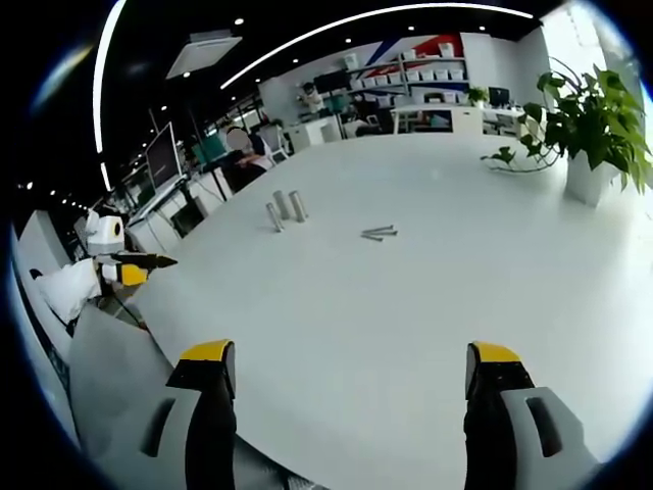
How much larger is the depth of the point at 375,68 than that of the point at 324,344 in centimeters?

348.9 centimetres

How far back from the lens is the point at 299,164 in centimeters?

87.3 centimetres

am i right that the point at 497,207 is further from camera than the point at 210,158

no

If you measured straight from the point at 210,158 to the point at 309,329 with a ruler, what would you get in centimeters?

207.2 centimetres

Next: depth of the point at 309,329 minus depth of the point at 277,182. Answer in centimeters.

-50.4 centimetres

